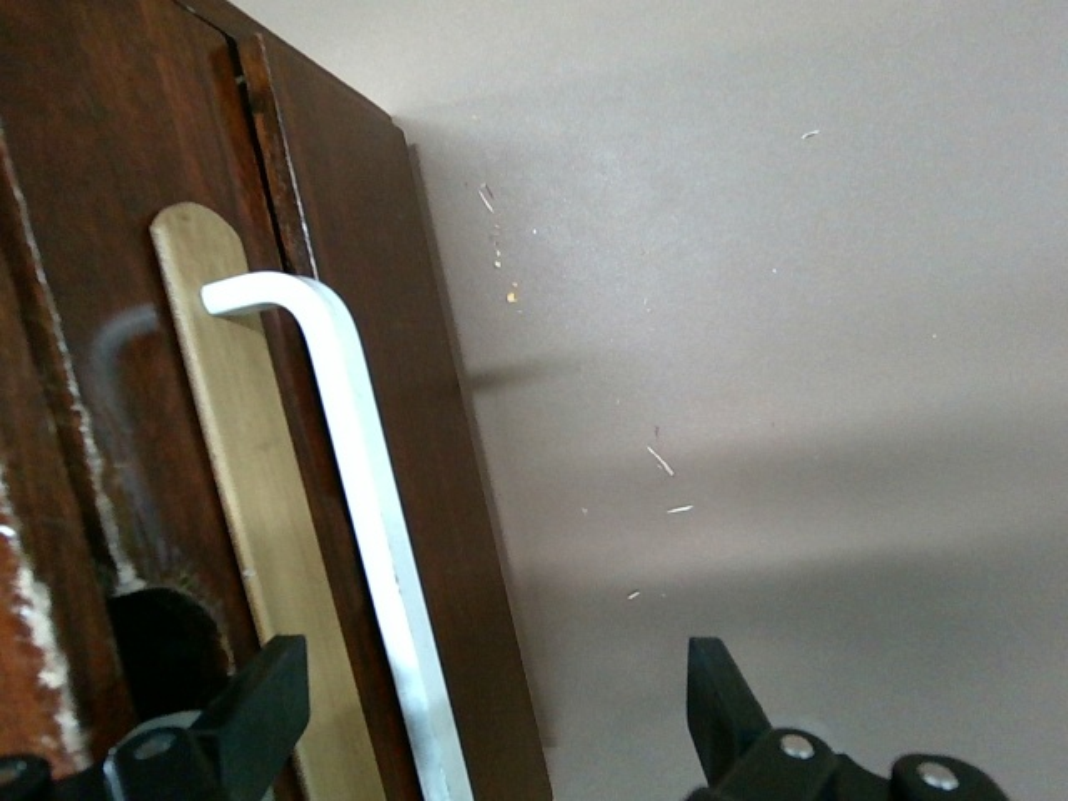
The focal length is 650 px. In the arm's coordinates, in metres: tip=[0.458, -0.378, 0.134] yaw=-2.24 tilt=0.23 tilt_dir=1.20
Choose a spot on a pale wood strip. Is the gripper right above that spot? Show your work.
Pale wood strip: at (251, 468)
Going straight down, the gripper lands at: (585, 493)
Gap right in the image ≈ -0.057 m
Gap up in the image ≈ 0.049 m
Image right, in the arm's axes = (cos(yaw), sin(yaw)) = (cos(-2.24), sin(-2.24)) = (-0.620, -0.784)
Image up, in the arm's axes = (-sin(yaw), cos(yaw)) = (0.784, -0.620)
Move = gap right × image right + gap up × image up = -0.057 × (-0.620, -0.784) + 0.049 × (0.784, -0.620) = (0.074, 0.014) m
Goal = tip + move = (0.458, -0.378) + (0.074, 0.014) = (0.532, -0.364) m
Distance to move = √(0.074² + 0.014²) = 0.075 m
Lined up (within 0.02 m)? 0.075 ≥ 0.02, so no
